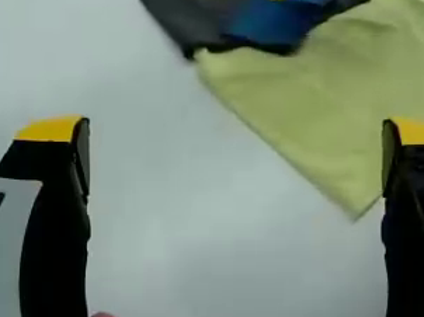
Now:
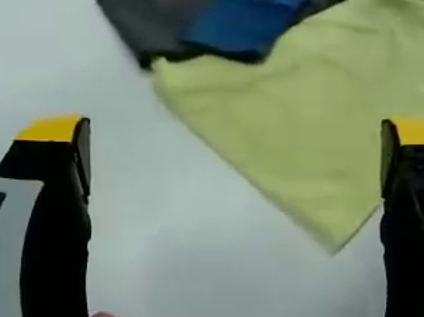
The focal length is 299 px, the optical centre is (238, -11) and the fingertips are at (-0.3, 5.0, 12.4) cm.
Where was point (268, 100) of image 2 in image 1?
[300, 87]
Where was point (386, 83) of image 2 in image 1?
[405, 75]
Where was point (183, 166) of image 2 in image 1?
[221, 145]
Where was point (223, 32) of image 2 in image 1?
[259, 28]
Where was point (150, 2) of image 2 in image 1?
out of view
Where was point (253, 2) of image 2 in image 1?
[285, 1]
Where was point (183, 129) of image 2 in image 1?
[224, 112]
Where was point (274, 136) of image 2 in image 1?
[305, 118]
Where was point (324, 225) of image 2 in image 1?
[346, 196]
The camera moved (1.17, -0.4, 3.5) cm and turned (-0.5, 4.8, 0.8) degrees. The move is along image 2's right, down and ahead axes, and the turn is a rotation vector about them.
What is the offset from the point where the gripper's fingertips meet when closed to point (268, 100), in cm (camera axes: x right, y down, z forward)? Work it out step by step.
In image 1: (300, 87)
Lens distortion: small
Without the rotation = (300, 87) rotated by (0.5, -4.8, -0.8) degrees = (275, 82)
Shift in y = 82 - 100 = -18 px
Pixels from centre = 82 - (-11) = 93 px
Depth = (focal length · move down - pixels from centre · move ahead) / shift = (299 · (-0.4) - 93 · 3.5) / (-18) = (-119.6 - 325.5) / (-18) = -445.1 / (-18) = 24.7 cm
Right of the camera ≈ 2.7 cm
Down from the camera ≈ 9.7 cm
Offset = (right, down, depth) - fingertips = (2.7, 9.7, 24.7) - (-0.3, 5.0, 12.4) = (3.0, 4.7, 12.3) cm
Would closing now pinch that exact spot? no
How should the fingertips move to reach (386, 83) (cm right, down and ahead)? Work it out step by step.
In image 1: (405, 75)
Lens distortion: noticeable, but triangulation still works here
Without the rotation = (405, 75) rotated by (0.5, -4.8, -0.8) degrees = (374, 67)
Shift in y = 67 - 83 = -16 px
Pixels from centre = 67 - (-11) = 78 px
Depth = (focal length · move down - pixels from centre · move ahead) / shift = (299 · (-0.4) - 78 · 3.5) / (-16) = (-119.6 - 273) / (-16) = -392.6 / (-16) = 24.5 cm
Right of the camera ≈ 13.9 cm
Down from the camera ≈ 8.8 cm
Offset = (right, down, depth) - fingertips = (13.9, 8.8, 24.5) - (-0.3, 5.0, 12.4) = (14.2, 3.8, 12.1) cm
Would closing now pinch that exact spot? no
